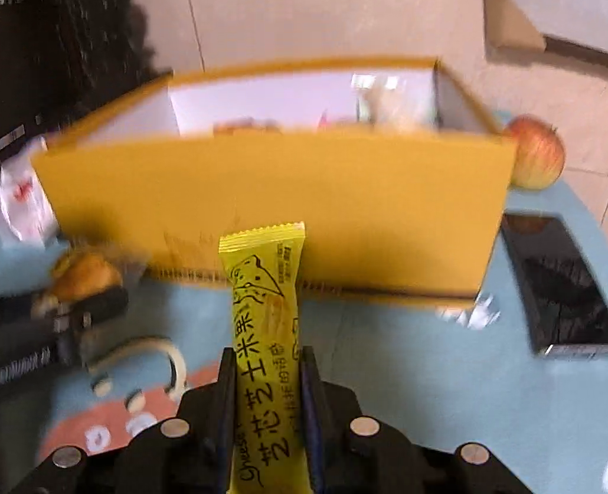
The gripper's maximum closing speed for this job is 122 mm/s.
1. The yellow box at (x=275, y=188) and the point at (x=481, y=412): distance?
16.7 cm
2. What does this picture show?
A black gripper holds a yellow snack packet in front of an open yellow box on a blue printed surface, with a phone and a piece of fruit off to the right.
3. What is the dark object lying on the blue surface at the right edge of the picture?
It is a black smartphone.
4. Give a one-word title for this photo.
Snack
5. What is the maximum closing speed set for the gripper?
The maximum closing speed is 122 mm/s.
